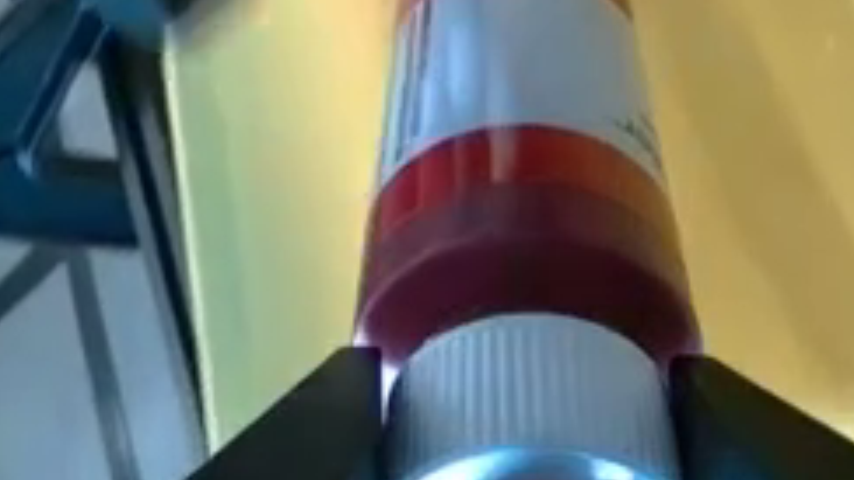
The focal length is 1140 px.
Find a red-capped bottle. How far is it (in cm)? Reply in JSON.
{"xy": [526, 313], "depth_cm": 10.6}
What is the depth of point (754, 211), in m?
0.20
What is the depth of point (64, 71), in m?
0.32
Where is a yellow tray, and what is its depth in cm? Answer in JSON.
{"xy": [845, 190], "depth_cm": 19.2}
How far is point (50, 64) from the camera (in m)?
0.32
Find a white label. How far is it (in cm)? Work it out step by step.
Location: (519, 50)
Edge pixels: (393, 73), (638, 73)
Size in pixels = 638 - 393 = 245 px
Physical size: about 3.0 cm
Distance = focal length * physical size / size in pixels = 1140 * 3.0 / 245 = 14.0 cm
